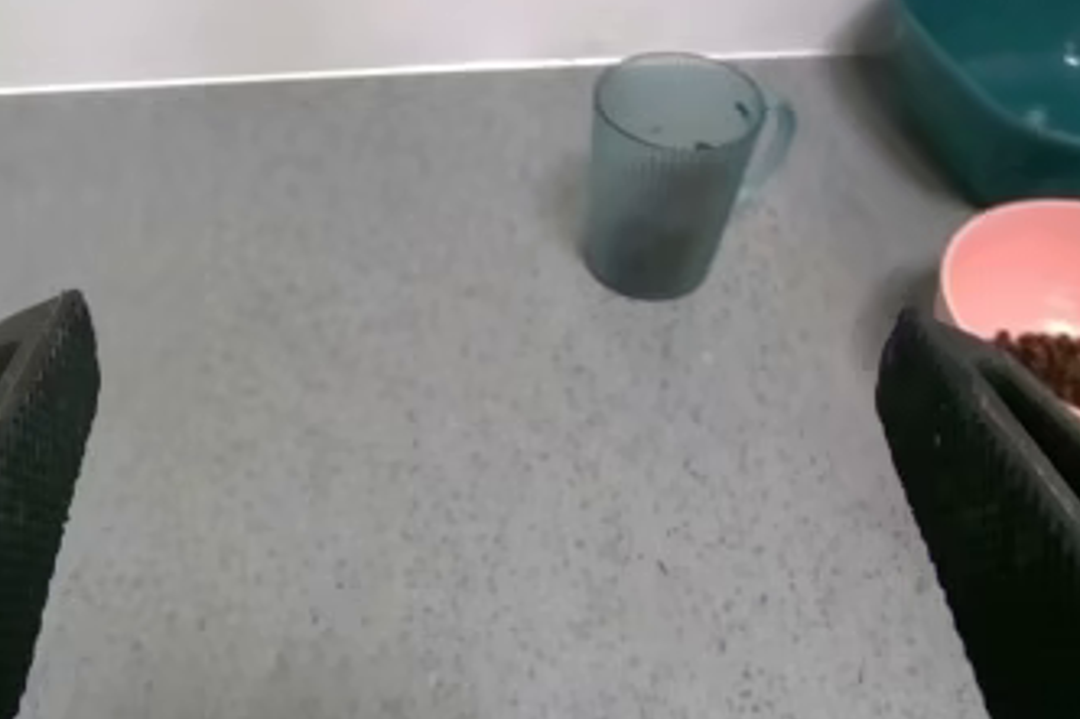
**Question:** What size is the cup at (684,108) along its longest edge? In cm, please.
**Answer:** Around 12.3 centimetres.

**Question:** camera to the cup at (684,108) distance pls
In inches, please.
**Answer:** Around 21.9 inches.

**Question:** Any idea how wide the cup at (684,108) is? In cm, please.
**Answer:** Around 8.4 centimetres.

